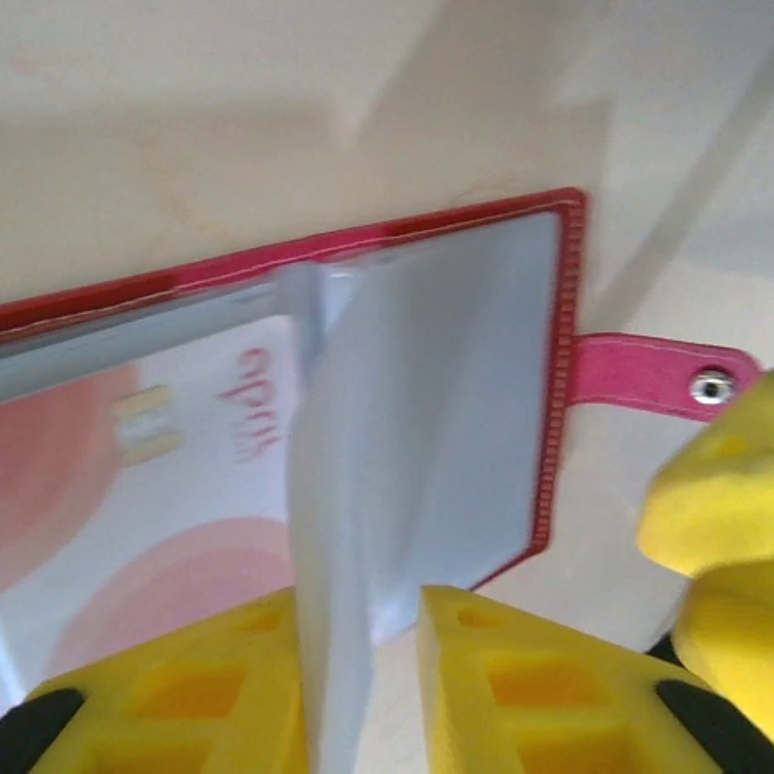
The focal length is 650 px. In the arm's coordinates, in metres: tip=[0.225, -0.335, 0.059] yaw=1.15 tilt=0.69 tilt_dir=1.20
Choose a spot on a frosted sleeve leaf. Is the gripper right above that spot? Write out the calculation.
Frosted sleeve leaf: at (344, 526)
Where the gripper would land: (258, 521)
Offset right in the picture: about 0.019 m
Offset up in the picture: about -0.011 m
Picture right, in the arm's axes = (cos(yaw), sin(yaw)) = (cos(1.15), sin(1.15)) = (0.408, 0.913)
Picture up, in the arm's axes = (-sin(yaw), cos(yaw)) = (-0.913, 0.408)
Move = offset right * picture right + offset up * picture up = 0.019 * (0.408, 0.913) + (-0.011) * (-0.913, 0.408) = (0.018, 0.013) m
Goal = tip + move = (0.225, -0.335) + (0.018, 0.013) = (0.243, -0.322) m
Length of the move = sqrt(0.018^2 + 0.013^2) = 0.022 m
Lined up (within 0.02 m)? 0.022 >= 0.02, so no
